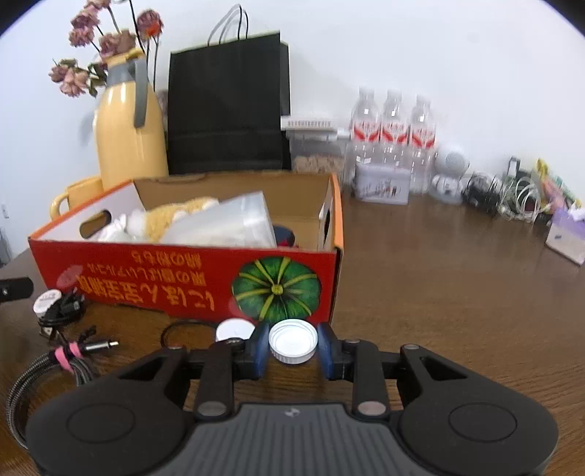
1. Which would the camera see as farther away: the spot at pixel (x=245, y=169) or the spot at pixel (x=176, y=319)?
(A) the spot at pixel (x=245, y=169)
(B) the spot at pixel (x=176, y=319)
A
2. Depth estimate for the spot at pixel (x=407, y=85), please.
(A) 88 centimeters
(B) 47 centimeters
B
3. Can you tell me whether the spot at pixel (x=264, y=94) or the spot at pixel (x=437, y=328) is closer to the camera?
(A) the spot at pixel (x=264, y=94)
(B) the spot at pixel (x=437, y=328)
B
